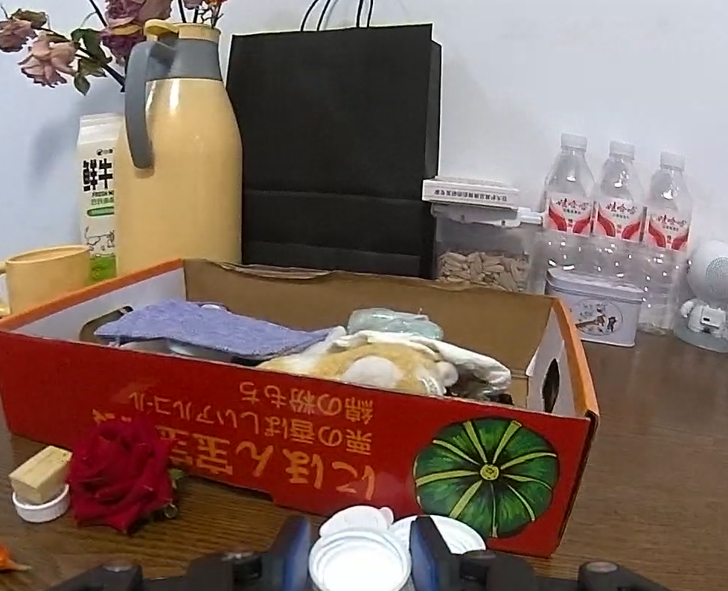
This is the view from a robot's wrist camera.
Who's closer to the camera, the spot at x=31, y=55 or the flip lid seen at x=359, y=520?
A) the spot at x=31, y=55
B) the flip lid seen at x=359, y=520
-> B
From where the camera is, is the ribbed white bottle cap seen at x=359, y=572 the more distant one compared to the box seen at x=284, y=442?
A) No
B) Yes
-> A
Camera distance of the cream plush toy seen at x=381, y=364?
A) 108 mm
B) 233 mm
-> B
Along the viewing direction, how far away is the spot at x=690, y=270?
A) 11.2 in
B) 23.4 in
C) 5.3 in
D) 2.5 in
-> B
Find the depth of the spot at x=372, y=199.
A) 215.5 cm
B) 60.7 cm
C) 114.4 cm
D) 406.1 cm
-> B
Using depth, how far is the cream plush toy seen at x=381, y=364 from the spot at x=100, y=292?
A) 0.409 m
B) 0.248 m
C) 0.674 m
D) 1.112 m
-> B
